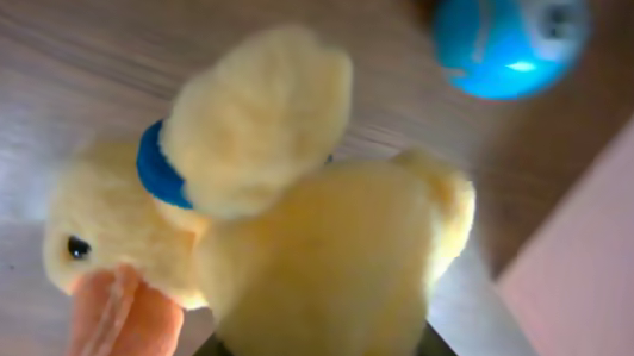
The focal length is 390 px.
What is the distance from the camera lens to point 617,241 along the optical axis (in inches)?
8.74

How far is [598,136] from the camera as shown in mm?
237

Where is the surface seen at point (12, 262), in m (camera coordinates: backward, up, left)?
(-0.254, -0.054, 0.196)

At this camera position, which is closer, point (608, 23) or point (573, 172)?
point (608, 23)

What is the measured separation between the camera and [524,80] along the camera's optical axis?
0.157 m

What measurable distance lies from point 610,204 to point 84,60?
12.25 inches

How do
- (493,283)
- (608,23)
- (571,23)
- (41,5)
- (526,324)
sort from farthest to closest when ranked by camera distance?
(493,283) → (526,324) → (608,23) → (41,5) → (571,23)

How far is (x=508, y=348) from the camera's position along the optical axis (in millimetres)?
338

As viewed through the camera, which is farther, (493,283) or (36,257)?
(493,283)

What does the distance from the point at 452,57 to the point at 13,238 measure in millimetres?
275

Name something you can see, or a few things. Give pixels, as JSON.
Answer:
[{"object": "yellow toy duck", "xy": [303, 250]}]

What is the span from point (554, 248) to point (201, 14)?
264 mm

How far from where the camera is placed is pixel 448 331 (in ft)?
1.052

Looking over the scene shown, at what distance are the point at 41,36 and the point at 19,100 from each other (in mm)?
38

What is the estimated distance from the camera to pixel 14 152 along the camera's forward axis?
0.713 ft

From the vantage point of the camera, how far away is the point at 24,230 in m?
0.243

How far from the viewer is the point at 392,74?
0.209 m

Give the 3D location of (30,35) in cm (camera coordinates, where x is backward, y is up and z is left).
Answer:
(-18.8, 6.9, 13.9)
